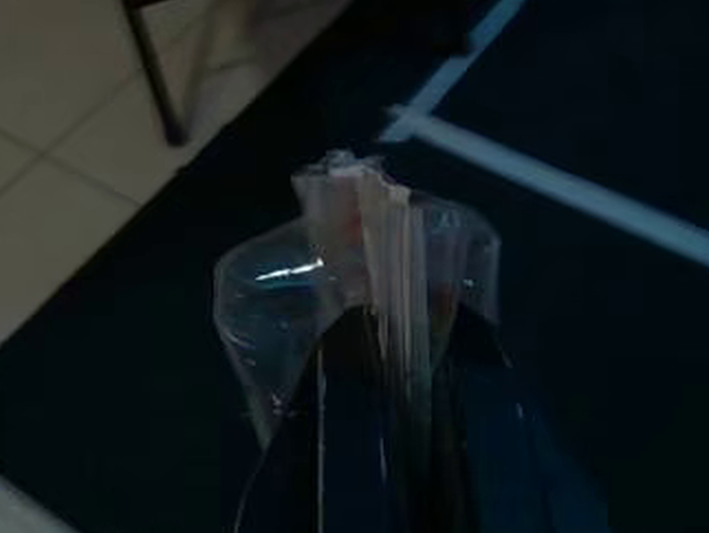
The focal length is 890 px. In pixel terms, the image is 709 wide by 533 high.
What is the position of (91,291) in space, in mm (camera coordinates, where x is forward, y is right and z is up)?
(981, -290, -27)

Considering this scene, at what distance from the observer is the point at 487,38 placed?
3.834 feet

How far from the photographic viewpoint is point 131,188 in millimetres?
1065

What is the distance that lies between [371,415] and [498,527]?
0.01 m

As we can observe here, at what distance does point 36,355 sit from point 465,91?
23.43 inches

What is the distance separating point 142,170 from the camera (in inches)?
42.52

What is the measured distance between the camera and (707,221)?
3.178 ft

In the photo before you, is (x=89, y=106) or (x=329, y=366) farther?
(x=89, y=106)

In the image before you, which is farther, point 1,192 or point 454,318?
point 1,192

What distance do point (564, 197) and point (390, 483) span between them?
96.1 centimetres

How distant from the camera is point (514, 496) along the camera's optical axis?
0.07m

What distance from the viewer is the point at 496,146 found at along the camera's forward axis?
3.468 feet

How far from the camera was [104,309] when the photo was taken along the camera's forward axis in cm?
96.8

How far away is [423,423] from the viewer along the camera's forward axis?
85mm

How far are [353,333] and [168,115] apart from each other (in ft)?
3.38

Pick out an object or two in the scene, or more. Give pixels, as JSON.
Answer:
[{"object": "clear plastic wrapper", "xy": [360, 245]}]

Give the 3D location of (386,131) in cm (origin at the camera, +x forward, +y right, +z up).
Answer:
(108.3, 3.8, 16.5)

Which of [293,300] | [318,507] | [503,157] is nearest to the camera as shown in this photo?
[318,507]
